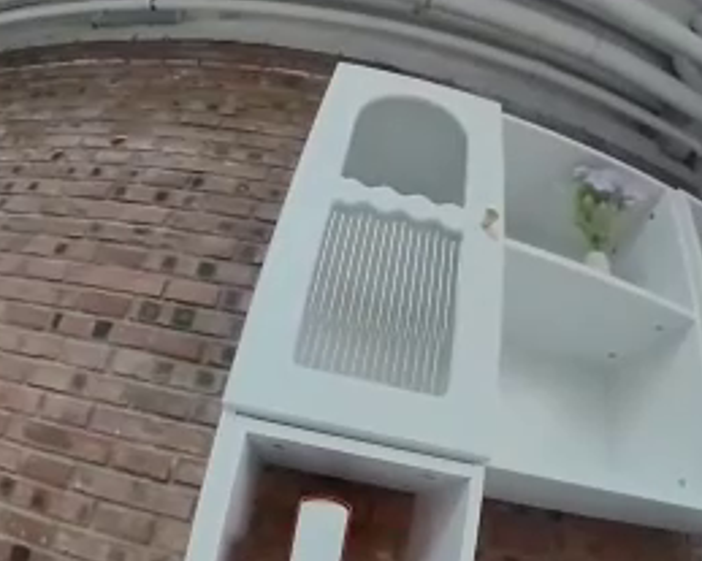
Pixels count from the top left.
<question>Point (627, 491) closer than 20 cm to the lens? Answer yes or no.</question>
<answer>No.</answer>
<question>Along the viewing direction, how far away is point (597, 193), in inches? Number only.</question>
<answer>29.5</answer>
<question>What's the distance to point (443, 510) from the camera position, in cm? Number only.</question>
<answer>44.6</answer>
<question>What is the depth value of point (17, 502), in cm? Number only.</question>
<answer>55.7</answer>
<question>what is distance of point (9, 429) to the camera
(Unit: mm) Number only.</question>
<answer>633</answer>
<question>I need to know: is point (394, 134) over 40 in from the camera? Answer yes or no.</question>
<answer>No.</answer>
